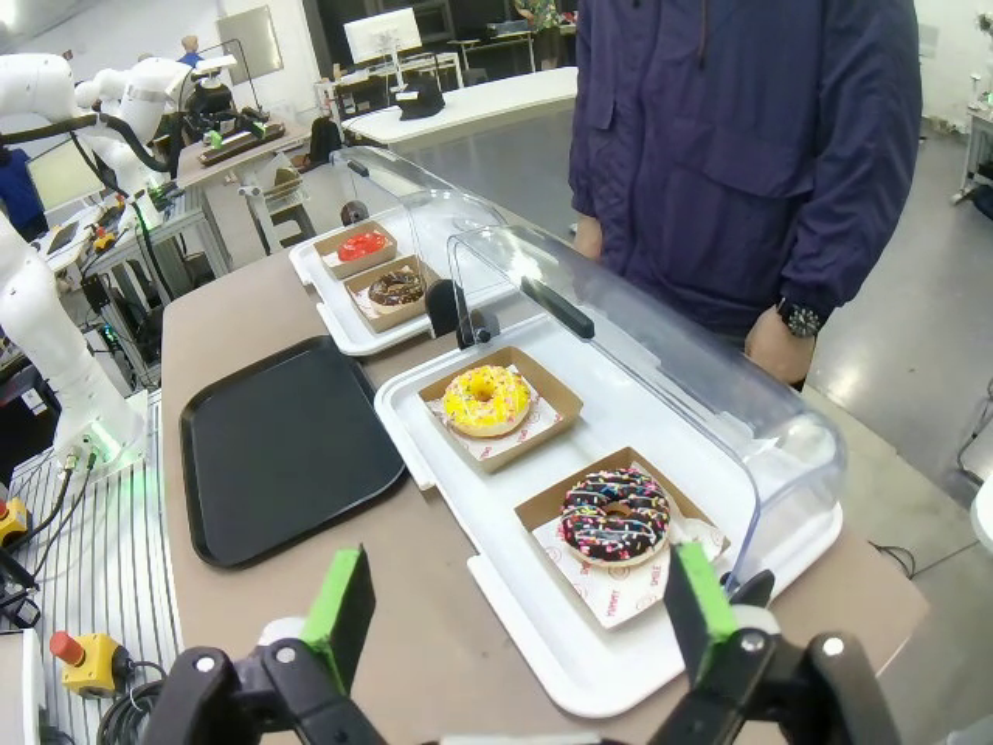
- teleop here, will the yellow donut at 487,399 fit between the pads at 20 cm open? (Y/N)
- Y
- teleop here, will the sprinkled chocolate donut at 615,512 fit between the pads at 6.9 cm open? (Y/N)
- N
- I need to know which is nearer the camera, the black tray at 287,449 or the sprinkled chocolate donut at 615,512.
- The sprinkled chocolate donut is in front.
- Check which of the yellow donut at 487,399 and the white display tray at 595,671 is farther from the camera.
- That would be the yellow donut.
